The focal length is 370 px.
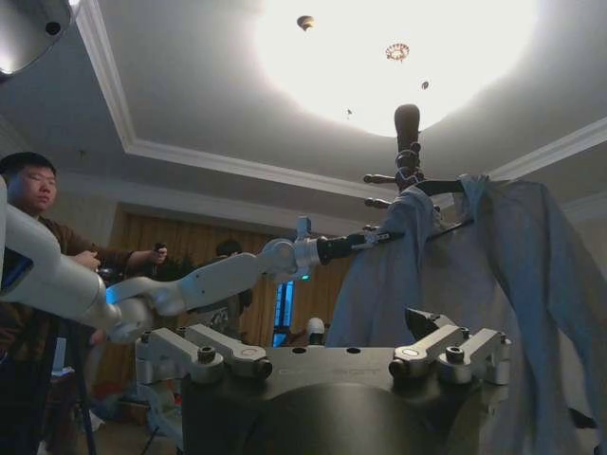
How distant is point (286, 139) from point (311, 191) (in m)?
0.963

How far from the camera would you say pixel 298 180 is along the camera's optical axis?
3.947 metres

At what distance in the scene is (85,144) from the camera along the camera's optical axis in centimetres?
351.4

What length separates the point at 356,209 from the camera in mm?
4534

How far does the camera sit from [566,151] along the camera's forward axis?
9.426ft

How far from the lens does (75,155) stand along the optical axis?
12.563 ft

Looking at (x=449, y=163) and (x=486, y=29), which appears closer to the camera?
(x=486, y=29)

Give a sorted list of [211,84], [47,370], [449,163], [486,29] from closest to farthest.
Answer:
[47,370], [486,29], [211,84], [449,163]

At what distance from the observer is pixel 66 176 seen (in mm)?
4309

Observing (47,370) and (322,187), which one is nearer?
(47,370)

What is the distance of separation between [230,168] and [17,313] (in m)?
2.520

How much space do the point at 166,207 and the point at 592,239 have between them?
4.605 meters

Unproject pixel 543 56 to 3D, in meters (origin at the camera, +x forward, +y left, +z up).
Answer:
(2.078, -1.385, 0.993)

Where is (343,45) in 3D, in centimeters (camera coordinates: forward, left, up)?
(210.5, -25.5, 105.9)

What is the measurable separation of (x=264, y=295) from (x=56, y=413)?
2.870 metres

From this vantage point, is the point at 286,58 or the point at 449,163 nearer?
the point at 286,58

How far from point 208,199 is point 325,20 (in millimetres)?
3104

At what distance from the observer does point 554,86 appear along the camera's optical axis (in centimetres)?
230.8

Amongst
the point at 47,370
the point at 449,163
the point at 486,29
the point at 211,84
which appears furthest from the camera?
the point at 449,163

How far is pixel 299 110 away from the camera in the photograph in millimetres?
2792

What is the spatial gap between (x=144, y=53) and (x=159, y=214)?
271.9cm

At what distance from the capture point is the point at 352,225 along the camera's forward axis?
5.072 m

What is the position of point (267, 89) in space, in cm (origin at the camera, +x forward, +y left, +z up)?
(258.2, 21.7, 99.0)
